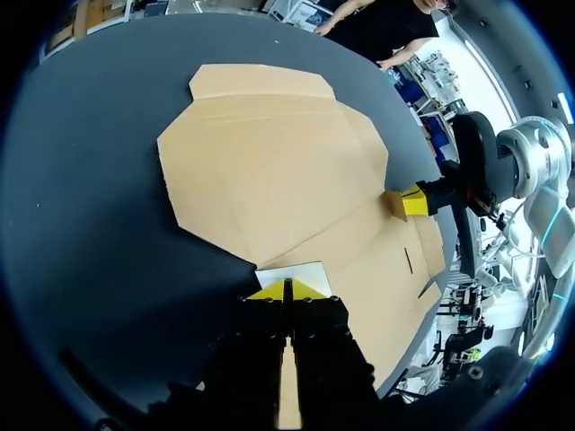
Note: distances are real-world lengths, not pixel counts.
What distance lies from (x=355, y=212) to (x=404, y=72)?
181.64 inches

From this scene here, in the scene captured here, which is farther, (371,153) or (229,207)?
(371,153)

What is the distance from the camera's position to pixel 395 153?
277 mm

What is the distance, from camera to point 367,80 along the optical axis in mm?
339

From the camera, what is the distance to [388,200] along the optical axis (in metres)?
0.218

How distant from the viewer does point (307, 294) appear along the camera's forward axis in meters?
0.092

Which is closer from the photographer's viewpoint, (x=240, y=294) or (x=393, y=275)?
(x=240, y=294)

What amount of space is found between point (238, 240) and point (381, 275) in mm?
157

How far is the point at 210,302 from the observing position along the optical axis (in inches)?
3.92

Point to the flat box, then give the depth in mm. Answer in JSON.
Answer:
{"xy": [270, 162], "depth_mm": 143}

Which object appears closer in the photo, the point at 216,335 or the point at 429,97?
the point at 216,335

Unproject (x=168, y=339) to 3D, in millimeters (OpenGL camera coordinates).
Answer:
(-74, -79, -78)

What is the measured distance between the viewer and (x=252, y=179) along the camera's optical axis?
131 mm

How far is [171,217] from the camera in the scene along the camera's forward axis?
10.0 cm

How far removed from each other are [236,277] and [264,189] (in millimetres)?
64

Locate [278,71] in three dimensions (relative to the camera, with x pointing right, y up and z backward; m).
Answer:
(-0.012, 0.155, -0.169)

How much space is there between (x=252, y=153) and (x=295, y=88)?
0.112m

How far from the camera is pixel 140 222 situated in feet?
0.292
